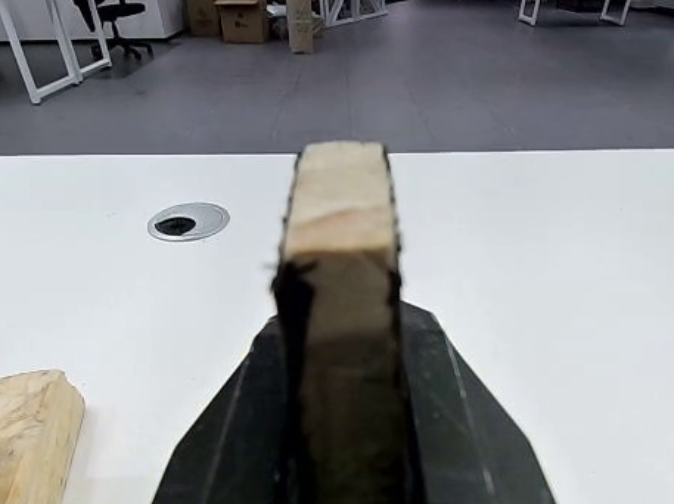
Pixel (x=539, y=201) — depth?
Approximately 35.3 cm
How much is the distance from pixel (x=160, y=285) to pixel (x=438, y=294)?
Approximately 16.8 cm
Which is at less depth: pixel (x=58, y=274) or pixel (x=44, y=389)?
Pixel (x=44, y=389)
How far away from the viewer does pixel (x=673, y=294) sit?
Approximately 25.2 cm
How far back from pixel (x=161, y=333) is pixel (x=160, y=285) along the optical axis?
Approximately 3.9 cm
Pixel (x=438, y=294) is less than 61 cm from camera, true? True or false?
True
